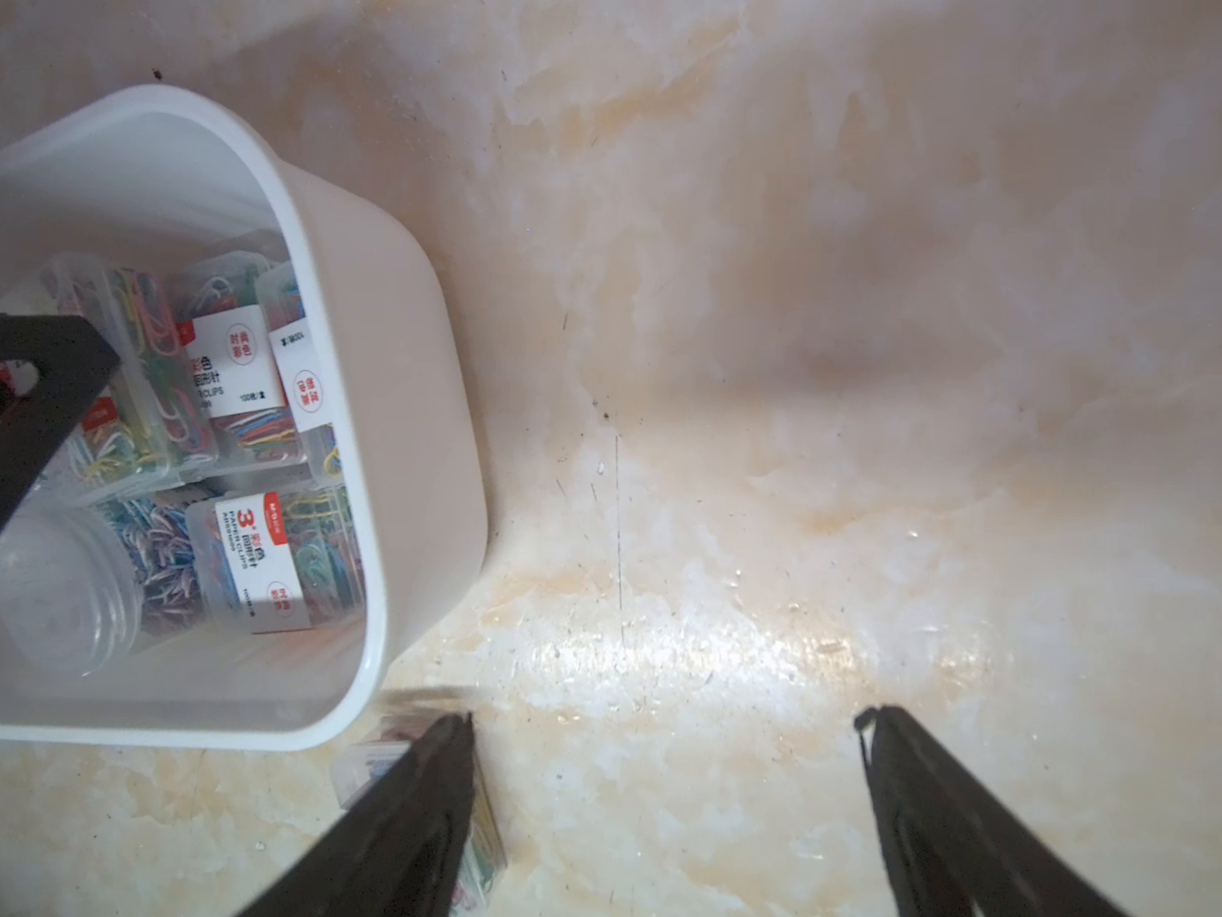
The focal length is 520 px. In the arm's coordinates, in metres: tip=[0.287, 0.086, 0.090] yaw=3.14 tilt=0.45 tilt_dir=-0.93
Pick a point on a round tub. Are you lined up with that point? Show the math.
Round tub: at (68, 596)
Where the gripper would land: (737, 593)
Error right in the picture ~ -0.230 m
Error up in the picture ~ -0.006 m
Picture right, in the arm's axes = (cos(yaw), sin(yaw)) = (cos(3.14), sin(3.14)) = (-1.000, 0.002)
Picture up, in the arm's axes = (-sin(yaw), cos(yaw)) = (-0.002, -1.000)
Move = error right * picture right + error up * picture up = -0.230 * (-1.000, 0.002) + (-0.006) * (-0.002, -1.000) = (0.230, 0.006) m
Goal = tip + move = (0.287, 0.086) + (0.230, 0.006) = (0.517, 0.092) m
Length of the move = sqrt(0.230**2 + 0.006**2) = 0.230 m
Lined up (within 0.02 m)? 0.230 >= 0.02, so no
